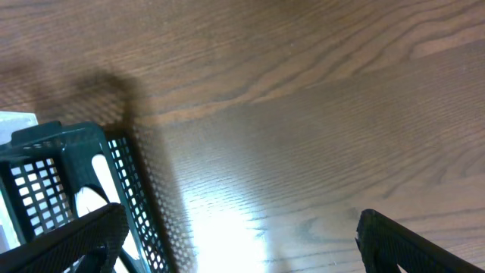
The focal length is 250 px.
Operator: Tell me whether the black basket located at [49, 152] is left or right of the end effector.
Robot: Left, judging by the image.
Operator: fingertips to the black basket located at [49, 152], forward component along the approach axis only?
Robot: Something like 20.7 centimetres.
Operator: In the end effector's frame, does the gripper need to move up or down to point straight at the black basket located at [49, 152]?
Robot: Shift down.
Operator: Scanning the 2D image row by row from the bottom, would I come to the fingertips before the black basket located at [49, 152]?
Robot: Yes.
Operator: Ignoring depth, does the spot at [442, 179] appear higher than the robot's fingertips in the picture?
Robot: Yes.
